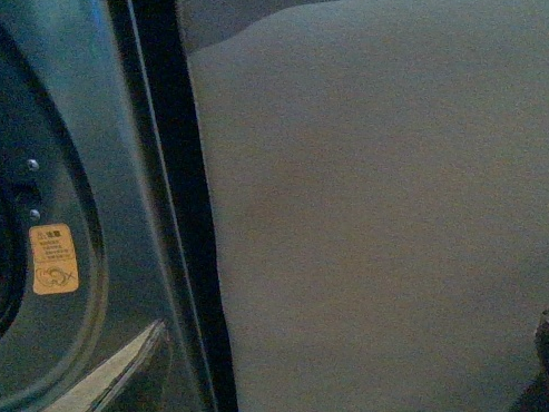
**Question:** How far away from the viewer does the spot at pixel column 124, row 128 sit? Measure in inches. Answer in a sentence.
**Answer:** From where the picture was taken, the spot at pixel column 124, row 128 is about 10.8 in away.

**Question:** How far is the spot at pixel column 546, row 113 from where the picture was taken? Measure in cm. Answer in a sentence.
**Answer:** The camera is separated from the spot at pixel column 546, row 113 by 26.6 cm.

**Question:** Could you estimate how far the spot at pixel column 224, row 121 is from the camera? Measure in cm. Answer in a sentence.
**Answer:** Along the camera's viewing axis, the spot at pixel column 224, row 121 is 29.2 cm out.

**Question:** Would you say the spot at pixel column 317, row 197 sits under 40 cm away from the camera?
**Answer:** Yep

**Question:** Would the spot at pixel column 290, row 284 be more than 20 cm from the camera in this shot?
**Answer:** Yep

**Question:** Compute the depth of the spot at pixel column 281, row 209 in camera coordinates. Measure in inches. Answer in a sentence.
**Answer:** Seen from the camera, the spot at pixel column 281, row 209 lies at a depth of 12.5 in.

